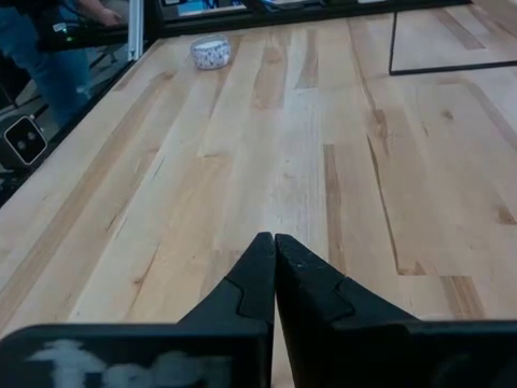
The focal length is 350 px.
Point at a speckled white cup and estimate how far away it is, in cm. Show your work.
Position in the image: (211, 52)
Edges: (191, 52), (231, 52)
Span in the image = 231 − 191 = 40 px
Real span ≈ 6.1 cm
Depth = focal length × real span ÷ span in the image = 350 × 6.1 ÷ 40 = 53.4 cm
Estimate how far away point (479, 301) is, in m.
0.208
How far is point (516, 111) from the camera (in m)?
0.346
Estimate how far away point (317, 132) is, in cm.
37.1
